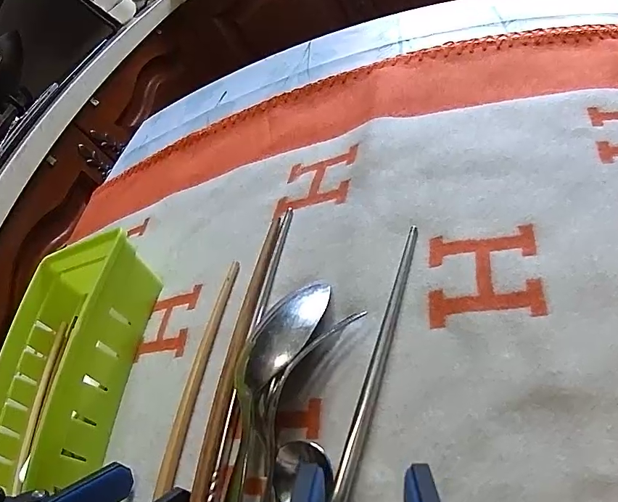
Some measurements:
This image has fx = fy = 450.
For this image, determine the depth of the point at 52,326. Use mm. Number only. -> 296
For this image, determine the depth of the point at 241,239. Use mm. Number only. -> 254
For this image, determine the depth of the point at 265,218. Use mm. Number only. -> 255
For this image, determine the depth of the point at 319,244. Use mm. Number only. -> 219
For this image, determine the depth of the point at 172,392. Use mm. Number only. -> 209
For this image, determine the depth of the point at 505,244. Use mm. Number only. -> 169
